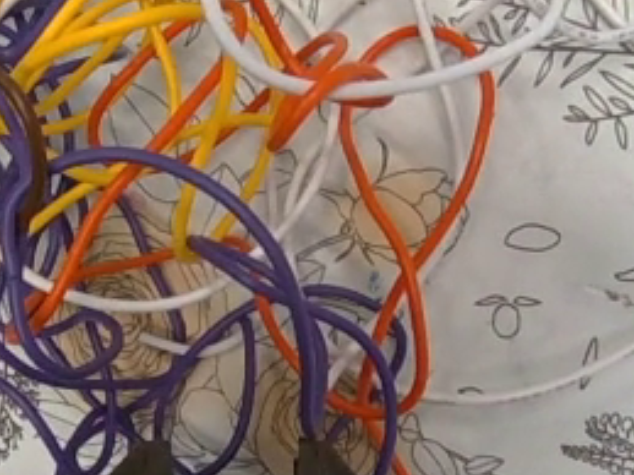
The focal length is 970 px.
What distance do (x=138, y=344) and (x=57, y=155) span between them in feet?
0.122

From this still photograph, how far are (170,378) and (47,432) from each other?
0.031 m

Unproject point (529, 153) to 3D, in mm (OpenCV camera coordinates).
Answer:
(33, -13, 157)

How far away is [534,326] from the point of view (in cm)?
15.8

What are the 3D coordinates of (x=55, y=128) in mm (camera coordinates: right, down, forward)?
(-47, -19, 171)

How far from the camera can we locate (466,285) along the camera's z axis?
161 mm

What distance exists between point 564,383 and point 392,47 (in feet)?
0.200

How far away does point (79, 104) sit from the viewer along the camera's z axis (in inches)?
6.99

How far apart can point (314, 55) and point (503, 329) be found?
55 mm

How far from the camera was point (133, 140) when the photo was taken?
17.6cm

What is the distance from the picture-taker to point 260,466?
173mm

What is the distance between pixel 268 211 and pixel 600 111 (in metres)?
0.056

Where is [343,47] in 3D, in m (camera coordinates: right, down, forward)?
(0.004, -0.031, 0.164)

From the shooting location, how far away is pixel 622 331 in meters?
0.154

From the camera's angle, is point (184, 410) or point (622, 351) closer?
point (622, 351)

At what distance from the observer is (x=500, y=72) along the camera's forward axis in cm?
15.8

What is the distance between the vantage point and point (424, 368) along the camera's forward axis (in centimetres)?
15.9

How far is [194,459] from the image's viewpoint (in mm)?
176
